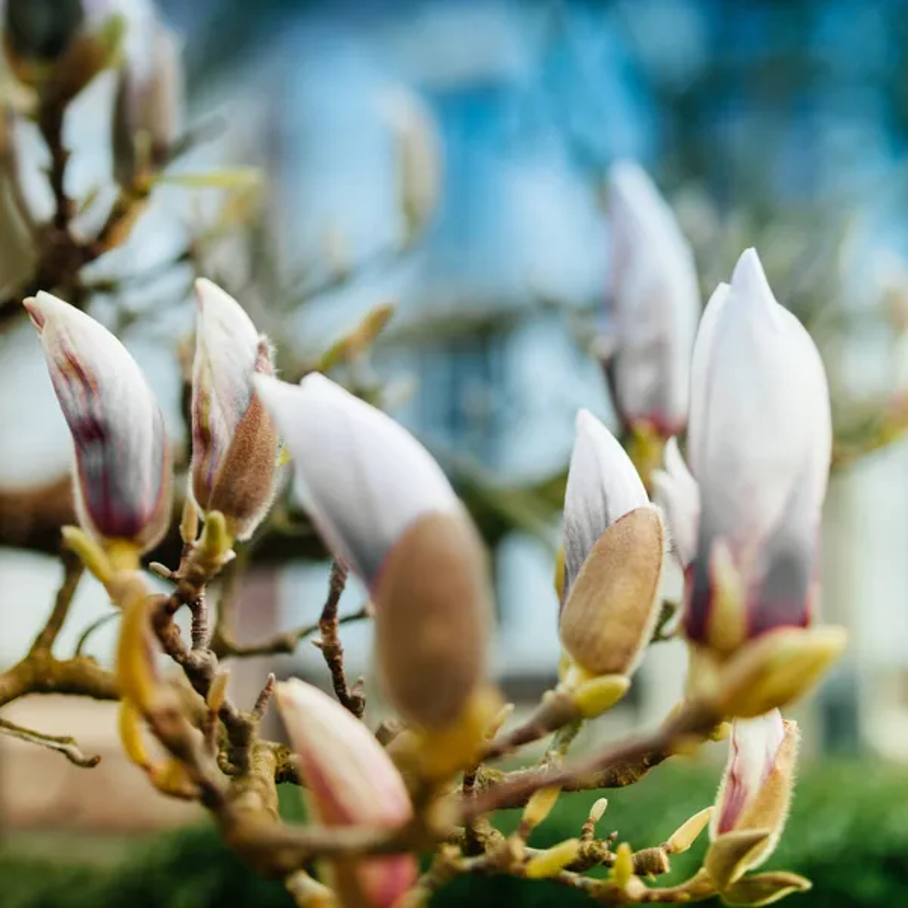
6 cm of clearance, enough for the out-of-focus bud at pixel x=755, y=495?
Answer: yes
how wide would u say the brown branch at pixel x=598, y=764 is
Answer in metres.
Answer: about 0.006 m
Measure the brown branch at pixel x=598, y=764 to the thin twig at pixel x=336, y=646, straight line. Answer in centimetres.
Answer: about 9.6 cm
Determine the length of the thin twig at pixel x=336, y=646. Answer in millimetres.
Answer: about 34 mm
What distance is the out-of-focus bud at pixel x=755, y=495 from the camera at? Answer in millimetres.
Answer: about 351 mm
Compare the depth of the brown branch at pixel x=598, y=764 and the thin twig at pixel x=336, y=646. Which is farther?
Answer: the thin twig
